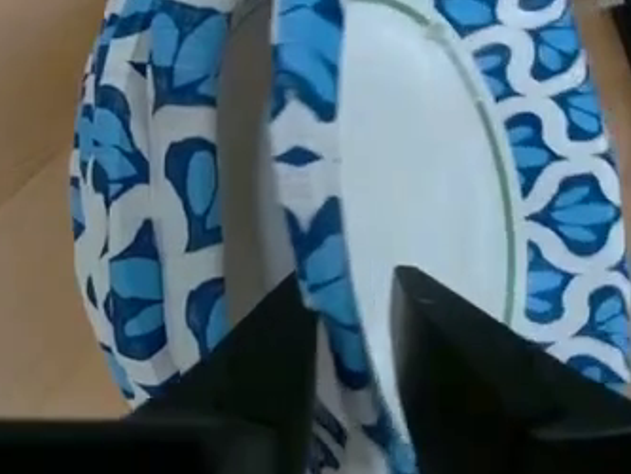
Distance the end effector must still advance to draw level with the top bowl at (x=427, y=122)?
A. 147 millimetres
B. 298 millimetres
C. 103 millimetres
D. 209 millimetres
C
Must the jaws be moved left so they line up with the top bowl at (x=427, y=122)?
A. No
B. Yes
A
